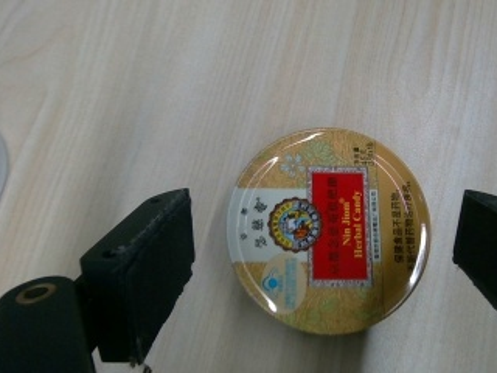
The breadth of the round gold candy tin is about 6.9 centimeters.
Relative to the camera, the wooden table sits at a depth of 15.1 centimeters.
